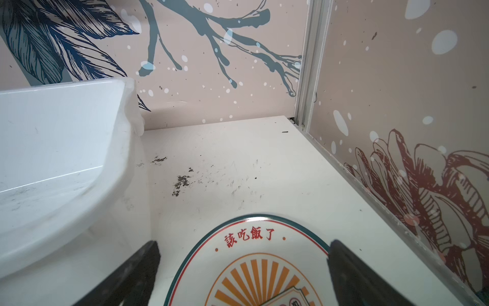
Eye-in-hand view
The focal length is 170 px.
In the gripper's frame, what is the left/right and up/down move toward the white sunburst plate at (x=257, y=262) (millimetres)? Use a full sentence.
The sideways and vertical offset from the gripper's axis to the white sunburst plate at (x=257, y=262) is 17 mm right and 106 mm down.
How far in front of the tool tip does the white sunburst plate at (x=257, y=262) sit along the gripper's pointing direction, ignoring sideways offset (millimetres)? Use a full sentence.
For the fingertips to be even with the white sunburst plate at (x=257, y=262), the arm must advance 59 mm.
